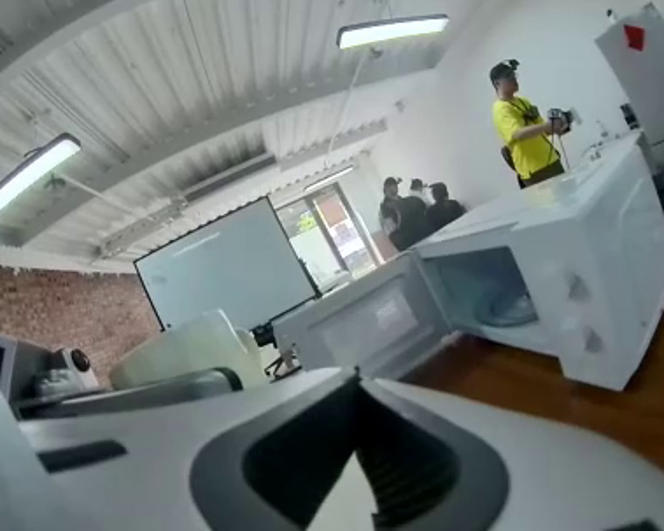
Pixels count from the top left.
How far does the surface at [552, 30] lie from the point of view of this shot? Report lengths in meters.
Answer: 1.366 meters
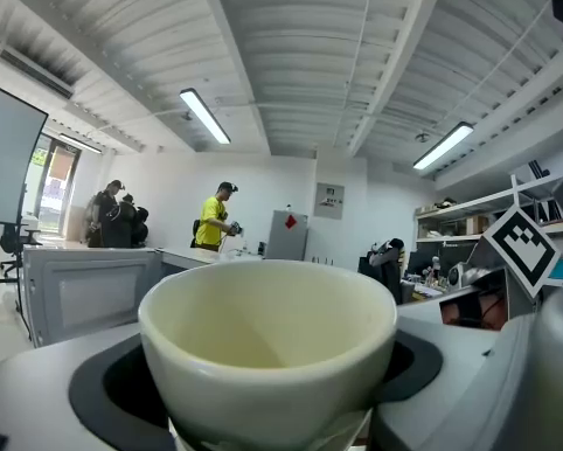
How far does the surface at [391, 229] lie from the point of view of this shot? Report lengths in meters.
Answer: 2.962 meters
